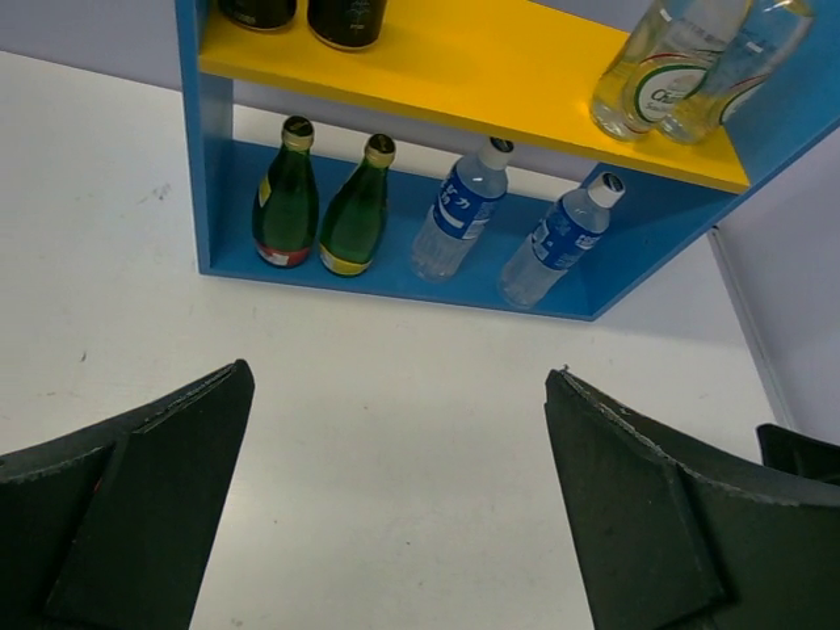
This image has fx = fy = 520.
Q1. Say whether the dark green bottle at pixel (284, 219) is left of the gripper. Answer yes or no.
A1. yes

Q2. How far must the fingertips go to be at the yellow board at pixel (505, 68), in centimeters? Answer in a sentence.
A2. From the fingertips, the distance to the yellow board at pixel (505, 68) comes to 38.2 cm.

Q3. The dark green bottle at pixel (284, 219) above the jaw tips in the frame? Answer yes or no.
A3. Yes.

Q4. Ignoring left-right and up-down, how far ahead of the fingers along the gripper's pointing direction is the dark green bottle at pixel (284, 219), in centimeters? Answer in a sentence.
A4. The approach-axis offset between the TCP and the dark green bottle at pixel (284, 219) is 31.6 cm.

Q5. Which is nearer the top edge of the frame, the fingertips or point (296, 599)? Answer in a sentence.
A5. The fingertips are nearer the top of the frame than point (296, 599).

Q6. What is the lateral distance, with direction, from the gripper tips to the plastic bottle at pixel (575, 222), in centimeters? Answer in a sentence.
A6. The left/right displacement of the plastic bottle at pixel (575, 222) relative to the tool tip is 16.4 cm to the right.

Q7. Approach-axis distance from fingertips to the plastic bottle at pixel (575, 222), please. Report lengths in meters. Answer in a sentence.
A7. To be level with the plastic bottle at pixel (575, 222), the gripper must still advance 0.334 m.

